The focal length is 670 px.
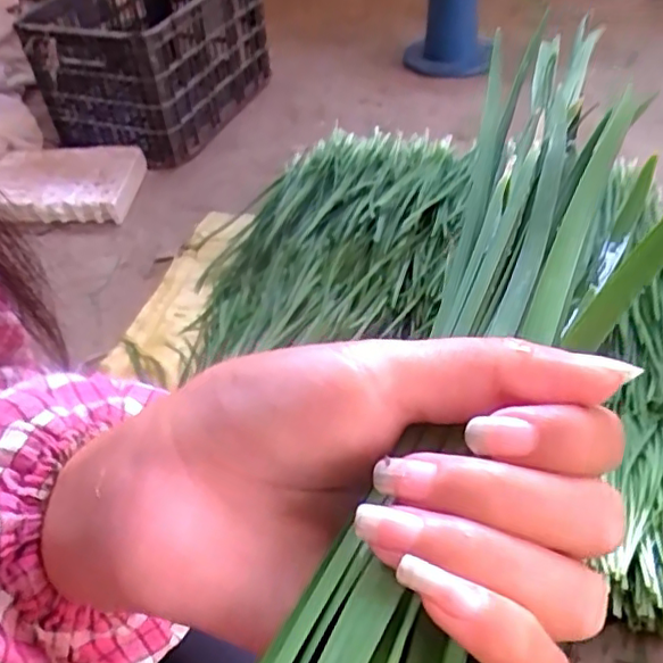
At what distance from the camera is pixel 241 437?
0.440ft

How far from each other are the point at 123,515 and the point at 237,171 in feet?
4.475

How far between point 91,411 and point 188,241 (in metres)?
1.109

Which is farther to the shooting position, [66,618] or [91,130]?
[91,130]

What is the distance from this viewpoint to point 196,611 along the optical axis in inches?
5.13

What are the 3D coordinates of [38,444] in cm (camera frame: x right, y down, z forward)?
(-8.1, 3.1, 18.1)

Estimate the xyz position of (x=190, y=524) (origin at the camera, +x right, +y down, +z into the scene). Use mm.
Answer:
(-28, 39, 132)

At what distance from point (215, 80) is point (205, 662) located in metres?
1.474

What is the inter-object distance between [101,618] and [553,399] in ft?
0.446

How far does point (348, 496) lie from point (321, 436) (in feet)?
0.065

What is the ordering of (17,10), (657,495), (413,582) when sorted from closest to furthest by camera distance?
(413,582) < (657,495) < (17,10)

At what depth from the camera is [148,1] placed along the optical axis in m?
1.563

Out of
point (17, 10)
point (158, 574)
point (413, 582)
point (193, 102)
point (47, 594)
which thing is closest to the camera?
point (413, 582)

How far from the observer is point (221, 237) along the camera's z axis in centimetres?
126.1

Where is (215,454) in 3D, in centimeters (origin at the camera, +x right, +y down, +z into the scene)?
(-2.4, 2.5, 13.6)

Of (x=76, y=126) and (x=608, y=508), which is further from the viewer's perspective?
(x=76, y=126)

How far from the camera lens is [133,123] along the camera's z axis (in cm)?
141.8

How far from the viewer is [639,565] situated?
651 millimetres

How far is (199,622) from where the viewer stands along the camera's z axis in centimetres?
13.3

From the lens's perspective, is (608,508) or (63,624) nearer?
(608,508)

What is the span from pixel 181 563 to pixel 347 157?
1.075 metres

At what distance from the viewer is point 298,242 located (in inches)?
41.82

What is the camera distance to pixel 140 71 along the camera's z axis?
4.256ft
